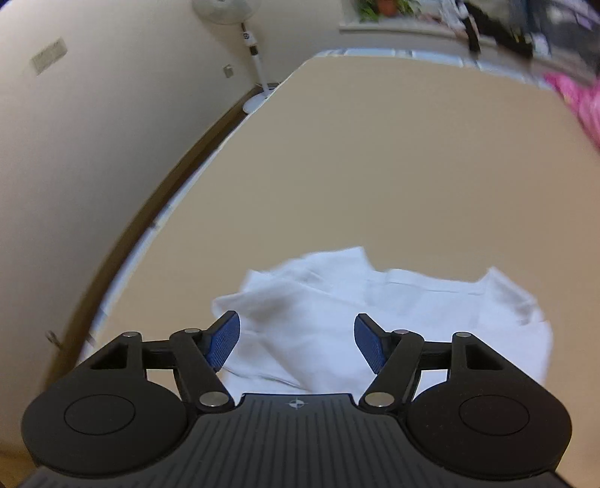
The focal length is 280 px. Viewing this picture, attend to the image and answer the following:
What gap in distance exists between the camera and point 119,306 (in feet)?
1.534

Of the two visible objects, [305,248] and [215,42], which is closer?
[305,248]

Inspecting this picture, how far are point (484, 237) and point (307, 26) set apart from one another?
6.408 feet

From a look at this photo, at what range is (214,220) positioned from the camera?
536 mm

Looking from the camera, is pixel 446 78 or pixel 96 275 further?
pixel 96 275

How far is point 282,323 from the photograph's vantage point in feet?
1.201

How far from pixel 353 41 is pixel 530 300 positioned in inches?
77.38

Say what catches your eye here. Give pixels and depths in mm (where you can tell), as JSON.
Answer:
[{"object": "mat", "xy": [374, 169], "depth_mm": 524}, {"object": "bright pink quilt", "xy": [578, 97]}, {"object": "shirt", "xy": [374, 311]}, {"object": "white pedestal fan", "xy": [255, 49], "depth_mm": 1653}]

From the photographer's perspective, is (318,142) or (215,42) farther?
(215,42)

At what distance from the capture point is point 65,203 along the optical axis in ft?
3.368

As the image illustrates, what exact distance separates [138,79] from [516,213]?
1780mm

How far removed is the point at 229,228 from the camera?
514 mm

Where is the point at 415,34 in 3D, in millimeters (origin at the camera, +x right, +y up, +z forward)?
(756, 1406, 1265)

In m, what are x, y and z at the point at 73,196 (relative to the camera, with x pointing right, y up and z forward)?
(-1.144, 0.291, 1.063)

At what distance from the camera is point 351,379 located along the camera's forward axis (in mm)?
304

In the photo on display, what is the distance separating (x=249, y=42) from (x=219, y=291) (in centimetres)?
196.7

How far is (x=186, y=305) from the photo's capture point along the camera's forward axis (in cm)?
43.8

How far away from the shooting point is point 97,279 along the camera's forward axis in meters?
1.294
